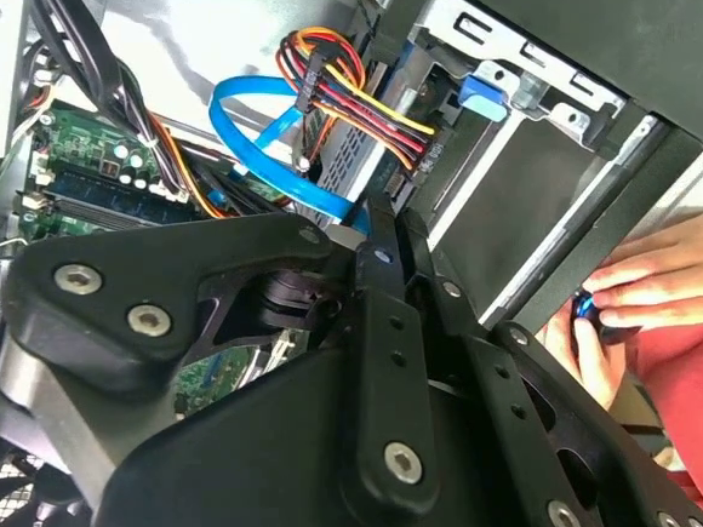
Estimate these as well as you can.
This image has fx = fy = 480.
depth at point x=506, y=296 ... 21.3 cm
point x=213, y=268 depth from viewpoint ... 8.6 cm
greater camera distance (point x=476, y=503, point x=92, y=82) ... point x=92, y=82
larger camera distance point x=68, y=314 or point x=675, y=434 ... point x=675, y=434
camera-to-point x=643, y=225 distance ... 43.1 cm
measured distance point x=476, y=503 to point x=68, y=314 ... 6.3 cm
dist point x=643, y=225 to point x=675, y=434 ... 34.1 cm
3D distance between point x=506, y=296 and point x=92, y=82 ... 19.1 cm
